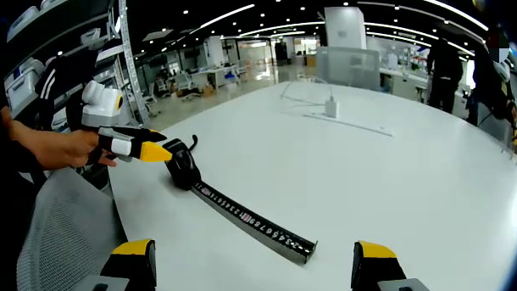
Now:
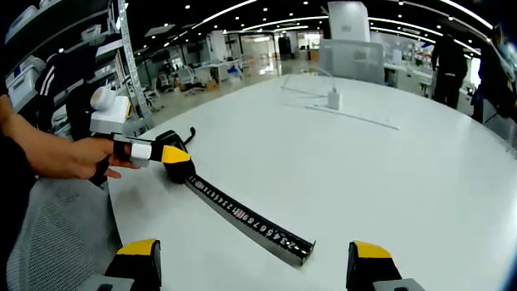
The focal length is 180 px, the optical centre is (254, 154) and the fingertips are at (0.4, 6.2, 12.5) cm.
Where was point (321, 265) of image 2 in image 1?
[324, 265]
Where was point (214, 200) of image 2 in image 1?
[221, 206]
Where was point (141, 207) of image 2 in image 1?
[148, 211]
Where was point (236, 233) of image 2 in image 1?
[243, 236]
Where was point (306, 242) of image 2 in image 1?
[309, 242]
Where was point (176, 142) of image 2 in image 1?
[183, 150]
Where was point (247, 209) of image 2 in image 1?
[253, 214]
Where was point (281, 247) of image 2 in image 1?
[287, 247]
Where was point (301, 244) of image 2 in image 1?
[304, 244]
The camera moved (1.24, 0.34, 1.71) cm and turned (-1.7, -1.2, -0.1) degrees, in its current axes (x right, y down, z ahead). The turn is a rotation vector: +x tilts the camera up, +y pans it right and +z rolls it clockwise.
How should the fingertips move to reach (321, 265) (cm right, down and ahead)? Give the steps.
In image 1: (324, 265)
Lens distortion: too large to triangulate
Estimated depth: about 15.5 cm
Right of the camera: about 7.1 cm
Down from the camera: about 11.8 cm
From the fingertips = (right, down, depth) - fingertips = (7.1, 11.8, 15.5) - (0.4, 6.2, 12.5) = (6.7, 5.6, 3.0) cm
Between the fingers? no
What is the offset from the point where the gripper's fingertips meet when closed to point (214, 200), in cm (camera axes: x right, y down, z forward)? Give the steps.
In image 1: (221, 206)
Lens distortion: too large to triangulate
Estimated depth: about 25.0 cm
Right of the camera: about -5.8 cm
Down from the camera: about 6.6 cm
From the fingertips = (right, down, depth) - fingertips = (-5.8, 6.6, 25.0) - (0.4, 6.2, 12.5) = (-6.2, 0.4, 12.5) cm
Between the fingers? no
